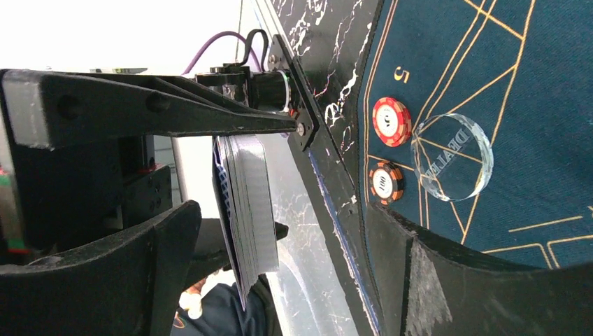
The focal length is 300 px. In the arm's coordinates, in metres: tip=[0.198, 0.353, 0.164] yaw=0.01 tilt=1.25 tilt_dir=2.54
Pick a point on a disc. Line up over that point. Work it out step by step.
Disc: at (386, 176)
Spot straight below the gripper: (281, 206)
Gap right in the image ~ -0.082 m (measured parallel to the ground, though from here the point appears right of the landing spot)
Gap up in the image ~ -0.027 m (measured parallel to the ground, though from here the point appears above the landing spot)
Image right, in the arm's axes = (cos(yaw), sin(yaw)) = (cos(0.01), sin(0.01)) = (1.000, 0.010)
Image up, in the arm's axes = (-sin(yaw), cos(yaw)) = (-0.010, 1.000)
Move = gap right * image right + gap up * image up = -0.082 * (1.000, 0.010) + (-0.027) * (-0.010, 1.000) = (-0.082, -0.028) m
Goal = tip + move = (0.198, 0.353) + (-0.082, -0.028) = (0.116, 0.325) m
Distance to move = sqrt((-0.082)**2 + (-0.028)**2) = 0.087 m
Already lined up (within 0.02 m)? 0.087 >= 0.02, so no
